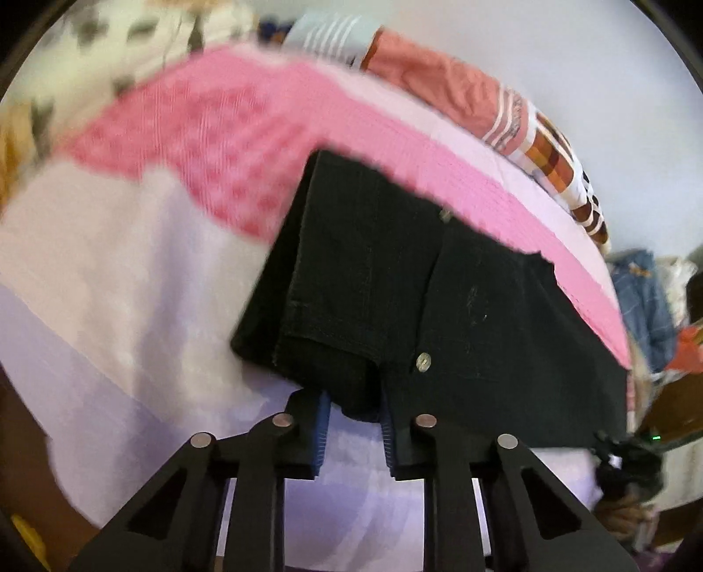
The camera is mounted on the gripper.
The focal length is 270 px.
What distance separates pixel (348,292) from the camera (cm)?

12.1

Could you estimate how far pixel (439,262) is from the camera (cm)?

17.5

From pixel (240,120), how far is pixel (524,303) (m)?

0.323

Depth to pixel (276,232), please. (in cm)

18.0

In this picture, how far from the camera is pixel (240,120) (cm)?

19.6

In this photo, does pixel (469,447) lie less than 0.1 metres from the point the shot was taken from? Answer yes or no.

Yes

